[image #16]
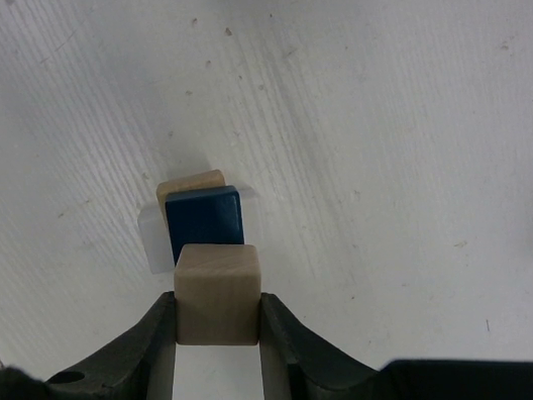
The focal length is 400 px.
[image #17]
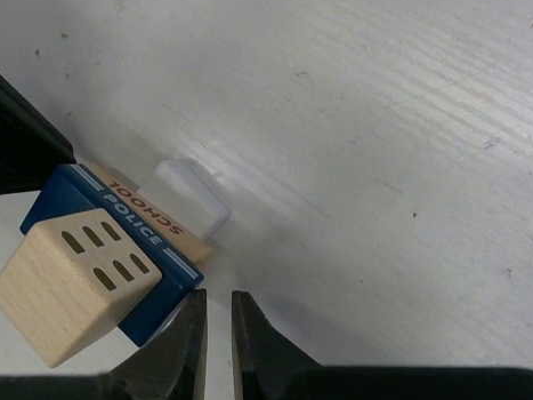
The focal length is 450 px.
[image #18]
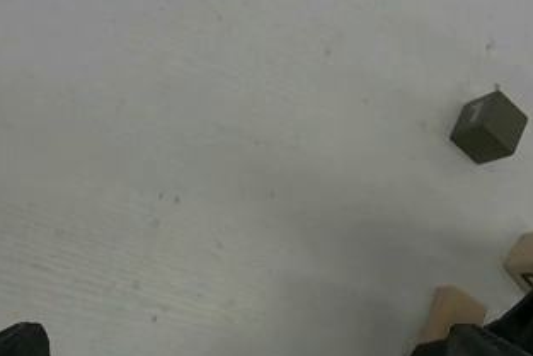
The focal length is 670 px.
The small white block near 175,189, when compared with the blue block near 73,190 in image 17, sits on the right.
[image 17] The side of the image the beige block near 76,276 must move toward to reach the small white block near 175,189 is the right.
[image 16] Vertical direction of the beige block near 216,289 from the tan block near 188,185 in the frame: down
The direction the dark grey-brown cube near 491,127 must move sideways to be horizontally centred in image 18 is left.
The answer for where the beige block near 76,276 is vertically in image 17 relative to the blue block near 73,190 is down.
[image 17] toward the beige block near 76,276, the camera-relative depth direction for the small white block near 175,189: closer
